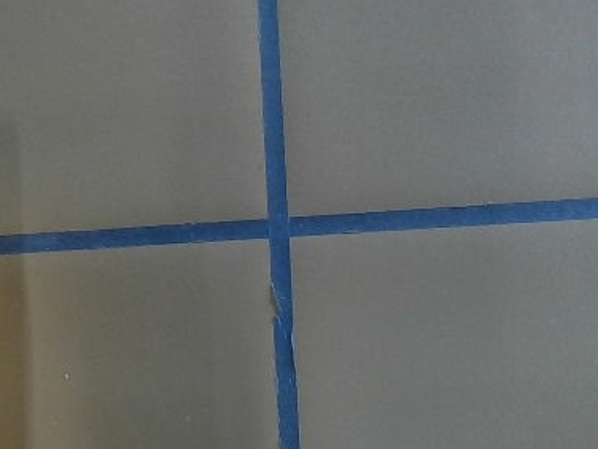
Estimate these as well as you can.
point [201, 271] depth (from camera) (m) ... 0.372
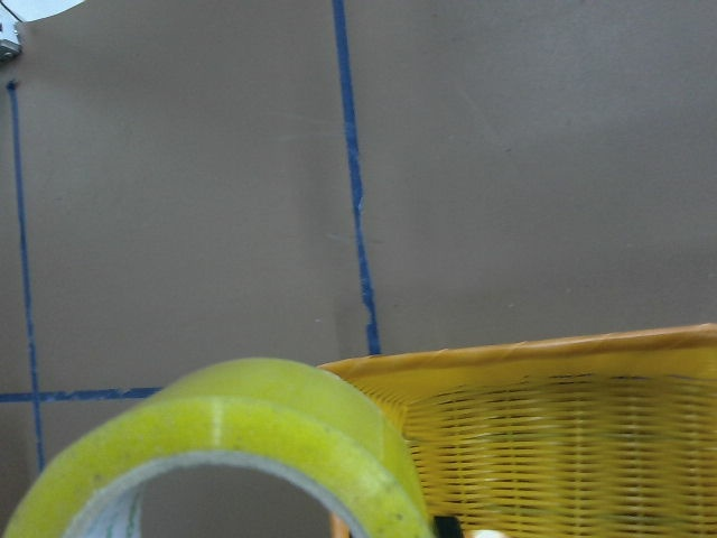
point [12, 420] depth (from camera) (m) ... 0.565
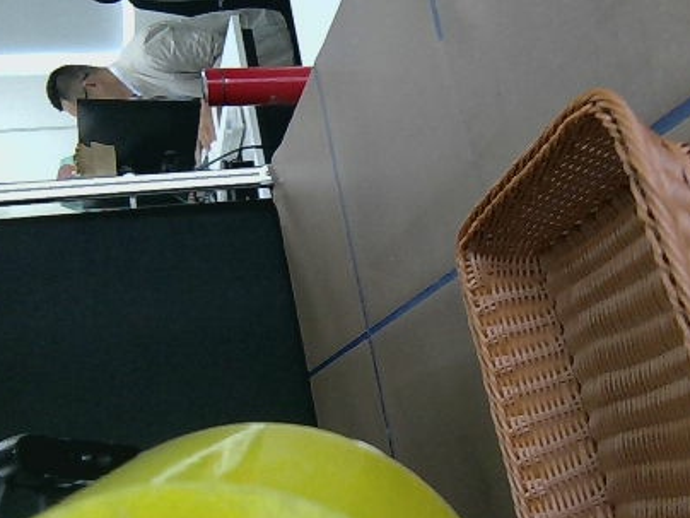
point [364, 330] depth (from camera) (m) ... 1.090
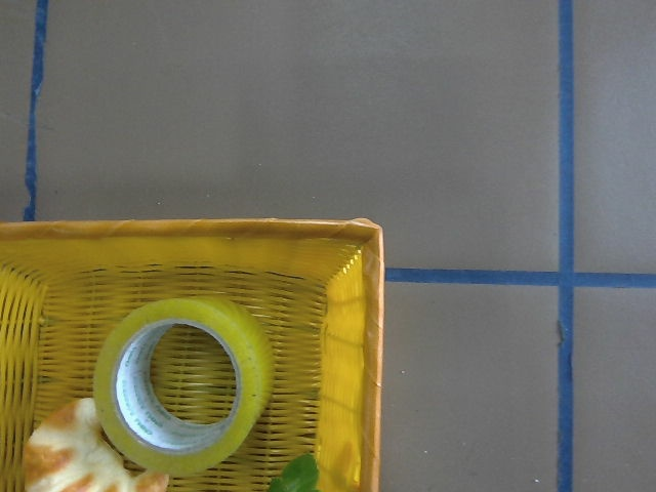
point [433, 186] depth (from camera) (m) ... 0.347
